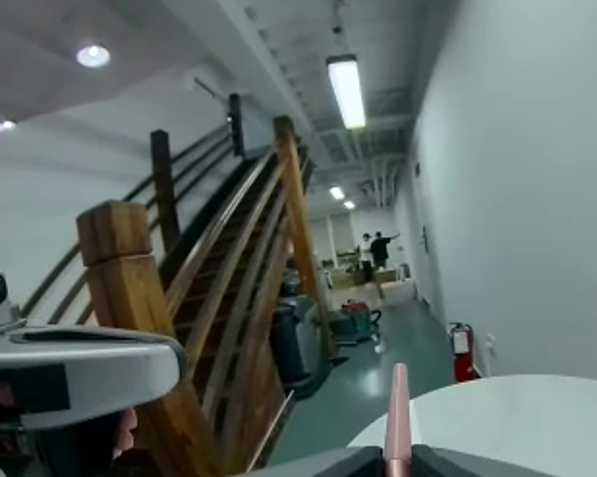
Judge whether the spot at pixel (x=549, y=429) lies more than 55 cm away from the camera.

Nope

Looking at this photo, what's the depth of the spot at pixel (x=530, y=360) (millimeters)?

816 mm

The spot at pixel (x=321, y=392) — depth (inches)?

84.3 in

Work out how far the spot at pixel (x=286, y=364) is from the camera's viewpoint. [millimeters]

2104 mm

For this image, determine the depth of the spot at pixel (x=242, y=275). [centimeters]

188.4 cm

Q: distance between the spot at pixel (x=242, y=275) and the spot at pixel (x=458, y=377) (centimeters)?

156.2 cm

